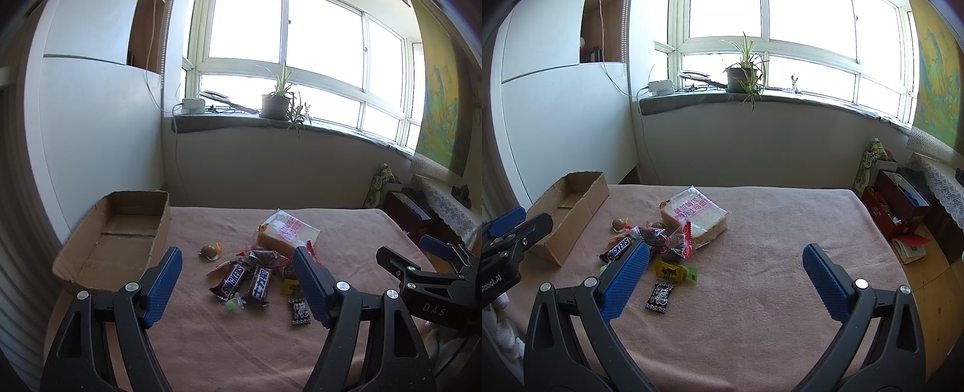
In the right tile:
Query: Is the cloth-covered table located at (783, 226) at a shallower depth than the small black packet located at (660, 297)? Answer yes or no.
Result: No.
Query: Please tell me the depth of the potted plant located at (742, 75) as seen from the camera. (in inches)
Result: 26.1 in.
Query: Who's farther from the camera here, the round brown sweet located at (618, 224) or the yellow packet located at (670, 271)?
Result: The round brown sweet.
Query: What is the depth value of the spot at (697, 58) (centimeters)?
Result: 120.5 cm.
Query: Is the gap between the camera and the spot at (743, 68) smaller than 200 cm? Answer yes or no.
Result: Yes.
